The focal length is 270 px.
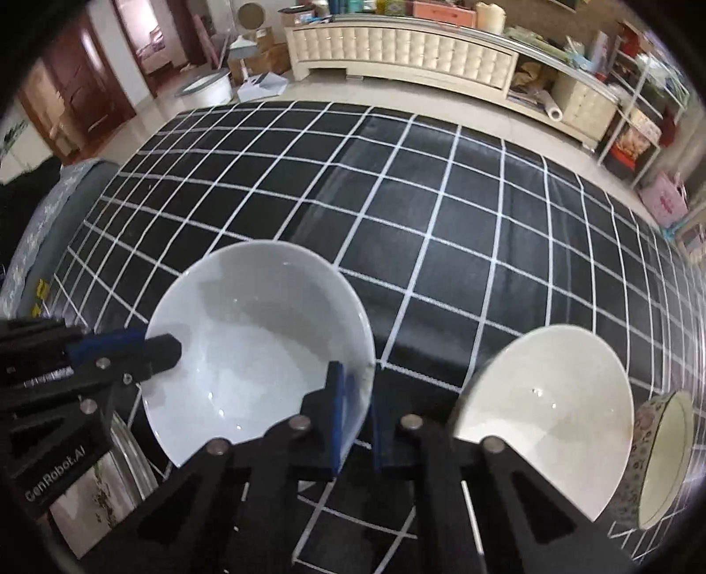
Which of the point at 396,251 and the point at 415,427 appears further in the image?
the point at 396,251

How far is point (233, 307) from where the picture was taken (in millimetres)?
138

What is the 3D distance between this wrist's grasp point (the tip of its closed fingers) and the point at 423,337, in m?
0.050

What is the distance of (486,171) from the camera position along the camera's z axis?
0.207 m

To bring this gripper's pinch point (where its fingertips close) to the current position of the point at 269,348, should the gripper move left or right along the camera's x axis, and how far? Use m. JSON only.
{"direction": "left", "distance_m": 0.047}

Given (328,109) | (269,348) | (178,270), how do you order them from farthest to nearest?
1. (328,109)
2. (178,270)
3. (269,348)

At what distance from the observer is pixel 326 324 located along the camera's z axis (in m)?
0.129

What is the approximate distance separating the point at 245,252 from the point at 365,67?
145.4 centimetres

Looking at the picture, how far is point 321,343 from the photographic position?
0.134m

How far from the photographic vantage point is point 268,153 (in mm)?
231

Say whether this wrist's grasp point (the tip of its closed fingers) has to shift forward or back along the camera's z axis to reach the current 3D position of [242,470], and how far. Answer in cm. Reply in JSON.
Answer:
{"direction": "back", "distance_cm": 6.9}

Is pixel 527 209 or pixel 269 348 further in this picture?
pixel 527 209

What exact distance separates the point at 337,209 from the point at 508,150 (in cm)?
20.1

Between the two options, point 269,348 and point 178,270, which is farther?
point 178,270

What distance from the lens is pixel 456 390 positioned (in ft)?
0.465

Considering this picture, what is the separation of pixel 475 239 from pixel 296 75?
1613 mm

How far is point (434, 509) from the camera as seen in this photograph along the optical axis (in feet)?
0.144

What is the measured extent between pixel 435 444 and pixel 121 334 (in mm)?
139

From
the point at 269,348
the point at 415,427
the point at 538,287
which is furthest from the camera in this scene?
the point at 538,287

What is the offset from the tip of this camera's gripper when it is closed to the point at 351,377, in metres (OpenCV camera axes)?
(-0.002, -0.005, -0.023)

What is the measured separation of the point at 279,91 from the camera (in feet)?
3.581

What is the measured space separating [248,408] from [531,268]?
21.2 centimetres

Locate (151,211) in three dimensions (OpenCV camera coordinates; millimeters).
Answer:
(-215, -94, 218)

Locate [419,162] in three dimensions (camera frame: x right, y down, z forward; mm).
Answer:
(59, -121, 212)

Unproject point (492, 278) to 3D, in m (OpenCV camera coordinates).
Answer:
(0.095, -0.014, 0.167)

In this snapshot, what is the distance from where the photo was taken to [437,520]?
0.041m

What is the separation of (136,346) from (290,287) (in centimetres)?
8.3
